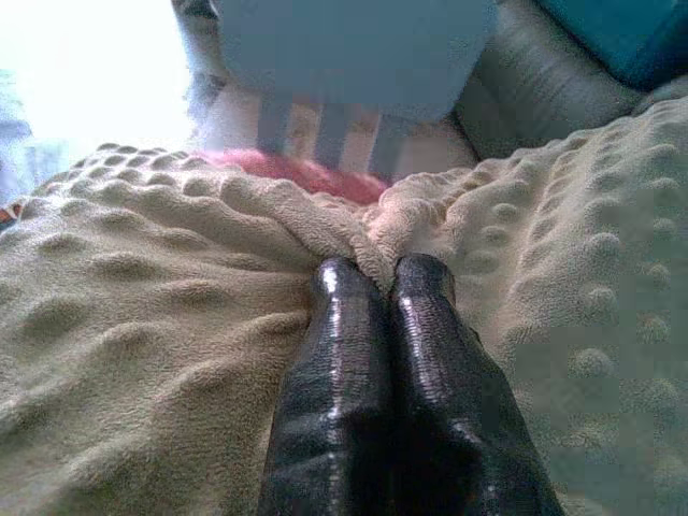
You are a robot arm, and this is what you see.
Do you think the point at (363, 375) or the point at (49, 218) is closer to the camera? The point at (363, 375)
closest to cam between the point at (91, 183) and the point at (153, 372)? The point at (153, 372)
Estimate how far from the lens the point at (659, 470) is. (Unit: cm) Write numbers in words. Eight centimetres
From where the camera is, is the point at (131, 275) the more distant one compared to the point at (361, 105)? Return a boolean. False
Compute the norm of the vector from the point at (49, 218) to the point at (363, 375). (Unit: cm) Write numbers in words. Ten centimetres
